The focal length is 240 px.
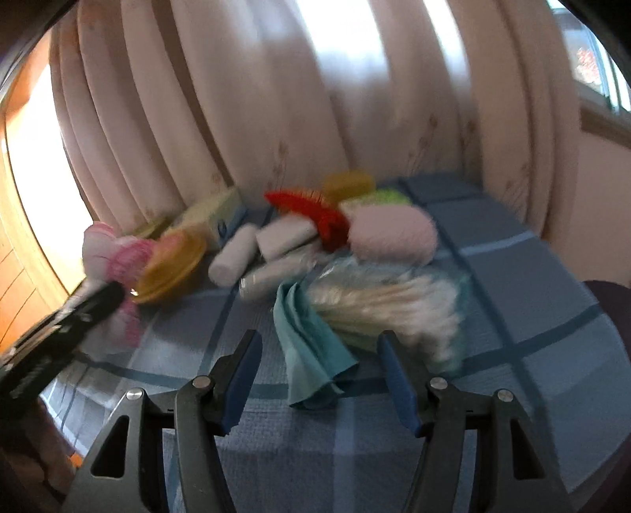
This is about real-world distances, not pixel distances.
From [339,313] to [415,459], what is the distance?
0.094 m

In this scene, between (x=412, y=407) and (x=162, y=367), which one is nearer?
(x=412, y=407)

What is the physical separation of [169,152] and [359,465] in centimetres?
46.2

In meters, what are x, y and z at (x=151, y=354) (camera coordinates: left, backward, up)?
(0.157, -0.178, -0.078)

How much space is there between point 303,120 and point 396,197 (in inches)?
7.17

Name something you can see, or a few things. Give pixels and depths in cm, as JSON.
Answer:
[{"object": "yellow sponge", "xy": [347, 184], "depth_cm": 27.1}, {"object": "crumpled teal cloth", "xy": [312, 355], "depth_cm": 11.7}, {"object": "pink puff", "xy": [391, 233], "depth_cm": 18.3}, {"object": "white roll", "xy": [233, 257], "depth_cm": 22.7}]

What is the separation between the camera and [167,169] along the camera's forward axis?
34.7 cm

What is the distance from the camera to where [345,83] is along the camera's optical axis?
26.6 cm

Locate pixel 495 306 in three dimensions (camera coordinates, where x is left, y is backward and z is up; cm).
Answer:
(-12.4, -13.6, -2.5)

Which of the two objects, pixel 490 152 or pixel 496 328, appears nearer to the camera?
pixel 496 328

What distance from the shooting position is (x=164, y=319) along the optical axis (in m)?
0.215

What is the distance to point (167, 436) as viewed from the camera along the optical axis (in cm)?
11.1

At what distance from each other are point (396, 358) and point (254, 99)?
0.361 m

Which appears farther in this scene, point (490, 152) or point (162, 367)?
point (490, 152)

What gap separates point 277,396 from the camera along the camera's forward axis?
0.129m

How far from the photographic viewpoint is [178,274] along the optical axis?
8.32 inches

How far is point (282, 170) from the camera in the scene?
361 millimetres

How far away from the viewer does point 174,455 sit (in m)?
0.100
